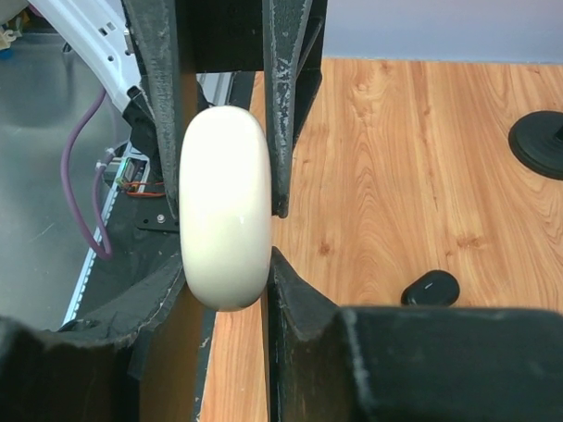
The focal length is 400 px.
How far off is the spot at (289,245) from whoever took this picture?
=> about 476 millimetres
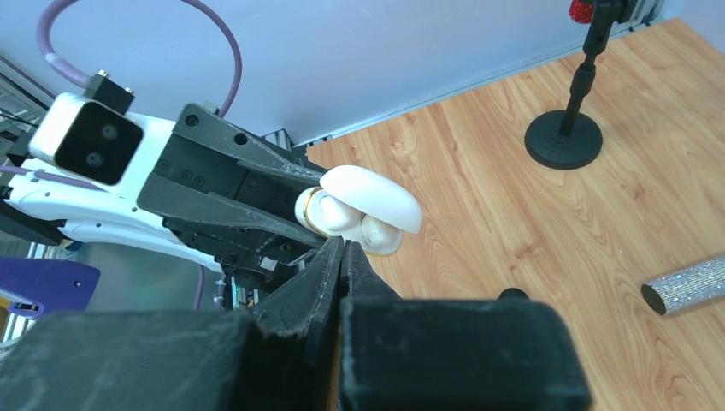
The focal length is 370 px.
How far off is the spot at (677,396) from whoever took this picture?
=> about 401 millimetres
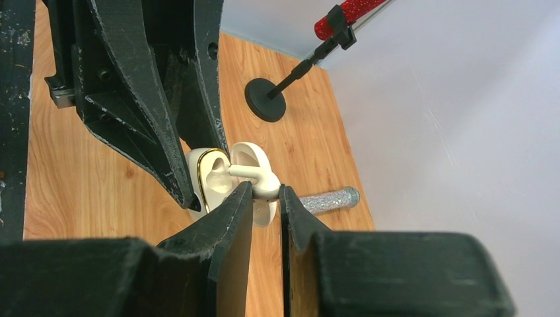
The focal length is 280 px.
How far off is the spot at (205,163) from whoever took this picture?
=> about 149 millimetres
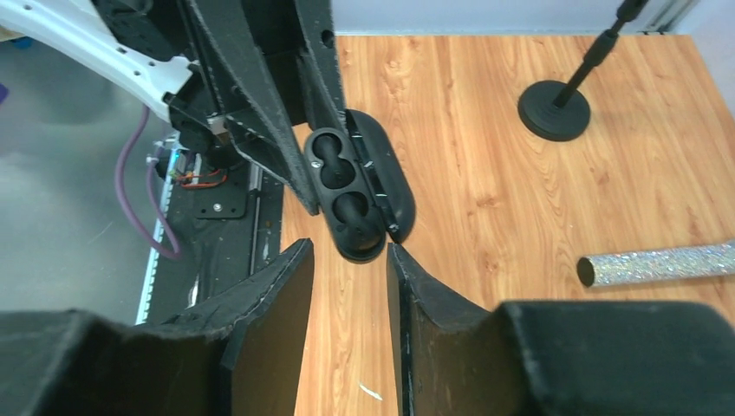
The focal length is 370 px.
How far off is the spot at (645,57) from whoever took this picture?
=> about 637 millimetres
